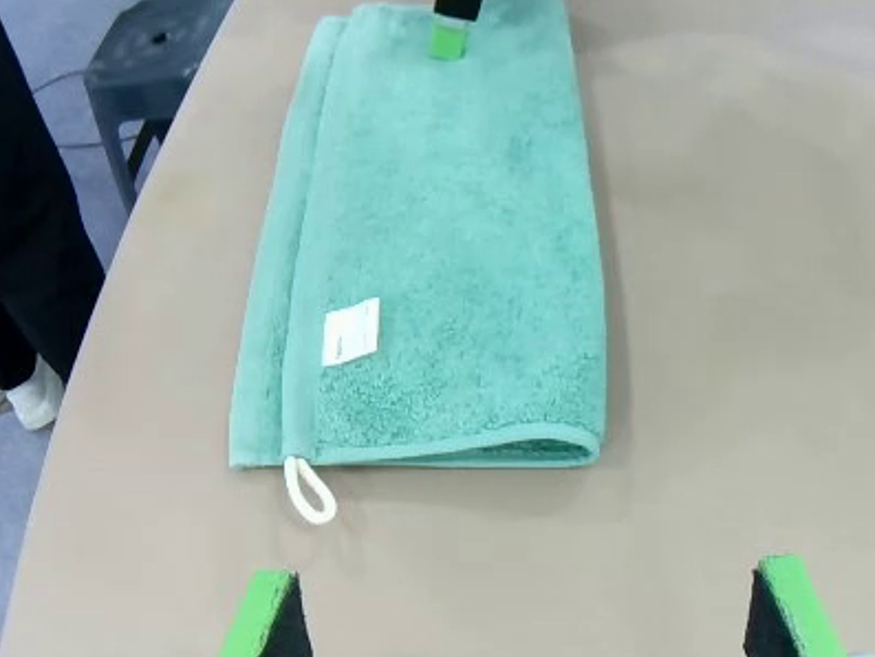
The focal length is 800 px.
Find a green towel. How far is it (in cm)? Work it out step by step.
Pixel: (444, 243)
Opposite edges: (263, 228), (598, 226)
Size in the image = sqrt((598 - 263)**2 + (228 - 226)**2) = 335 px
Actual size ~ 18.6 cm
Depth = focal length * actual size / size in the image = 800 * 18.6 / 335 = 44.4 cm
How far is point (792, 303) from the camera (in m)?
0.409
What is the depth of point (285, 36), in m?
0.522
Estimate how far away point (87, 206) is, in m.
1.605
